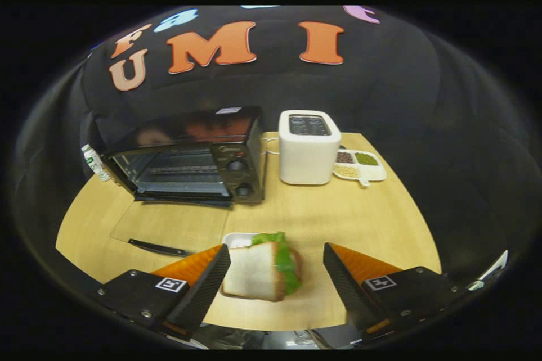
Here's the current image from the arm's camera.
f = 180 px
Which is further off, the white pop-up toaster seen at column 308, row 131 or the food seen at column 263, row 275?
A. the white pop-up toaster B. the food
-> A
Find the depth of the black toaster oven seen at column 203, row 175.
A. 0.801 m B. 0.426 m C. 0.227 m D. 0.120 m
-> B
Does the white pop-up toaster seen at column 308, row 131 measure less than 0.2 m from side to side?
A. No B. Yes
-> B
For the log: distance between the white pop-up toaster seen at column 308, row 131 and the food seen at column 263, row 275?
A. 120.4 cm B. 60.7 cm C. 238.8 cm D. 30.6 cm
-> D
